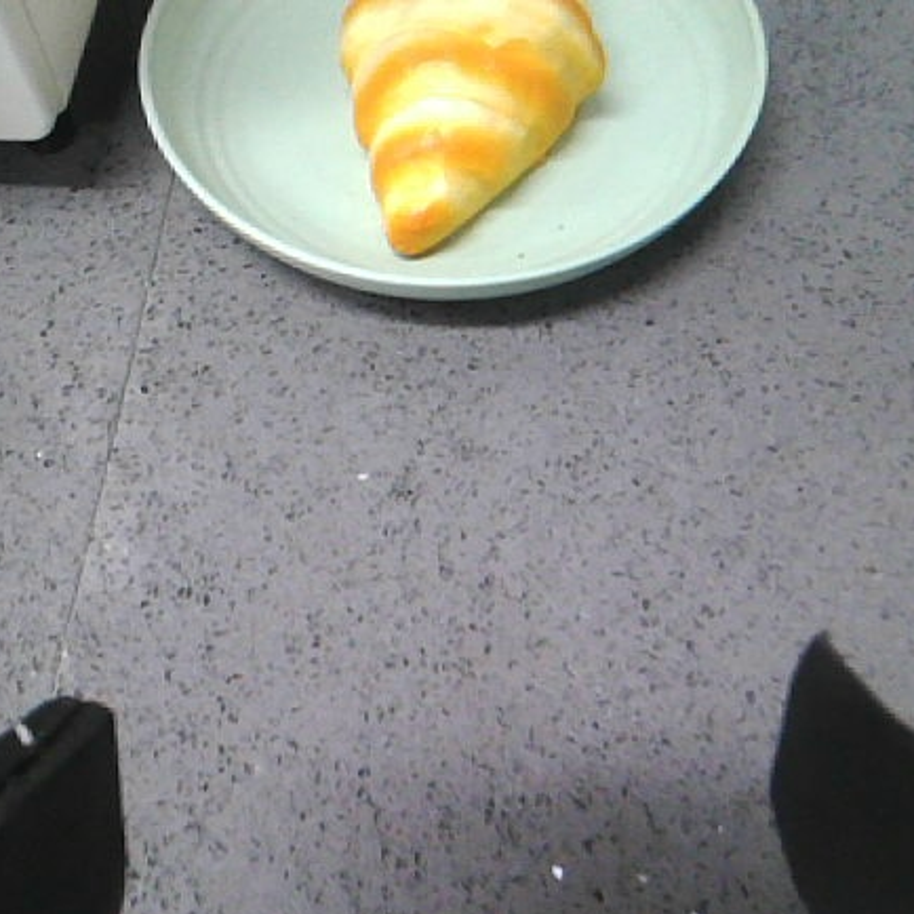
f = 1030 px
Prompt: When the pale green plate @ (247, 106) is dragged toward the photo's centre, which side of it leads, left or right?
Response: Right.

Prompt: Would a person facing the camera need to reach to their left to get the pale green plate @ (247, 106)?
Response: No.

